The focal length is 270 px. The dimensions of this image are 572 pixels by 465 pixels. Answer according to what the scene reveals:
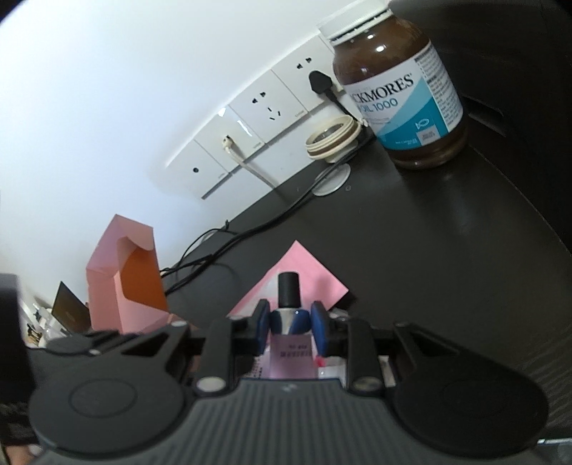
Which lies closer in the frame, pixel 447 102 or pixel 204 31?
pixel 447 102

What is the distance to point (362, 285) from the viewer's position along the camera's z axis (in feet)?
0.66

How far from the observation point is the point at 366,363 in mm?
66

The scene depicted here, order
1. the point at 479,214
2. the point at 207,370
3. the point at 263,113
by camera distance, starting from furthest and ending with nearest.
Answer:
the point at 263,113
the point at 479,214
the point at 207,370

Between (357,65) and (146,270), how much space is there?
29.7cm

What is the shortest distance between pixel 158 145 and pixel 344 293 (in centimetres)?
40.4

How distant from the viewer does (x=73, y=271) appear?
26.65 inches

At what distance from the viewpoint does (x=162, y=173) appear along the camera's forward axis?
441mm

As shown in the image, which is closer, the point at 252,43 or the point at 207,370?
the point at 207,370

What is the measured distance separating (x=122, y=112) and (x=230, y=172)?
0.24 meters

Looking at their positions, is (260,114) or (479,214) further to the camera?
(260,114)

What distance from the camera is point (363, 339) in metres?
0.08

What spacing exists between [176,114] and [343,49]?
305 mm

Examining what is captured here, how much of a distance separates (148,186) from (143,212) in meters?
0.07

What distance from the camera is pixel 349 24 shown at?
5.73 inches

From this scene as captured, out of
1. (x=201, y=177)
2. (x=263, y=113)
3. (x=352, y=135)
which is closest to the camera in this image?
(x=352, y=135)

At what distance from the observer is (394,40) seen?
0.14m

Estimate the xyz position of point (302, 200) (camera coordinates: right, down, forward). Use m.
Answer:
(0.018, -0.060, 0.348)

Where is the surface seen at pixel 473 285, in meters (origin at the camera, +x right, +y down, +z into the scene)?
(0.116, 0.025, 0.135)

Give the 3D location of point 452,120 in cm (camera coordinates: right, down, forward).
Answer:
(14.0, -10.7, 17.7)

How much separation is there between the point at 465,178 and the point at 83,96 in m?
0.59

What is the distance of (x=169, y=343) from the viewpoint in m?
0.07

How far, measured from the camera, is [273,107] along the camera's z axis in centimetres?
35.2
